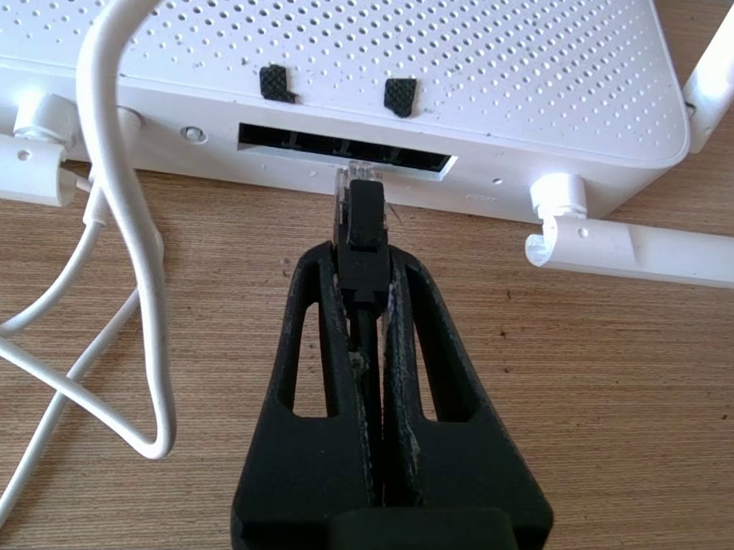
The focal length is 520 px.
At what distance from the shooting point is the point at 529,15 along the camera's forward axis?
14.1cm

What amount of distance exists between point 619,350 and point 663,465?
3.1cm

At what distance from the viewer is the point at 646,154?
13.7 cm

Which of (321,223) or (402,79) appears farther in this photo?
(321,223)

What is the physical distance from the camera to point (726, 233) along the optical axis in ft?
0.595

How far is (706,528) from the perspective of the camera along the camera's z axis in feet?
0.449

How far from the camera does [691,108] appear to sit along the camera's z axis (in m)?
0.158

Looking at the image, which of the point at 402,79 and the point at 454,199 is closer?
the point at 402,79

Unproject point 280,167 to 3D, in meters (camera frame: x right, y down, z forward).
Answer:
(-0.023, -0.028, 0.135)

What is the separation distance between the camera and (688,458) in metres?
0.144

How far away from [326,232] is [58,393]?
7.7cm

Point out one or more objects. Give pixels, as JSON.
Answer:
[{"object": "ethernet cable", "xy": [363, 227]}]

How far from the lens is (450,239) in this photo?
154 millimetres

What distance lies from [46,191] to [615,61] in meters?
0.142

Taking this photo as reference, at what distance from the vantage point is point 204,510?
0.360 feet

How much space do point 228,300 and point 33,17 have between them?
0.249 ft

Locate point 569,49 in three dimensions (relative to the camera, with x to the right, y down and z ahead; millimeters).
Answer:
(51, -57, 139)
